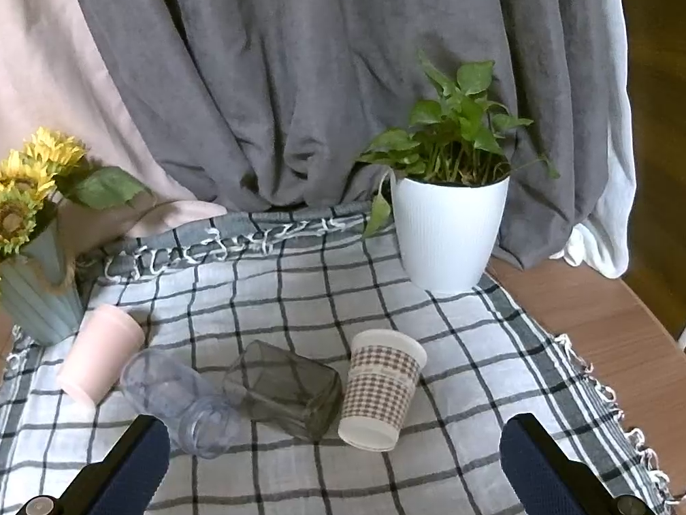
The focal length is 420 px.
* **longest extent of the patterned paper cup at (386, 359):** 106 mm
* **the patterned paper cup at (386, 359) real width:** 58 mm
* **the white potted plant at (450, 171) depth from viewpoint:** 453 mm
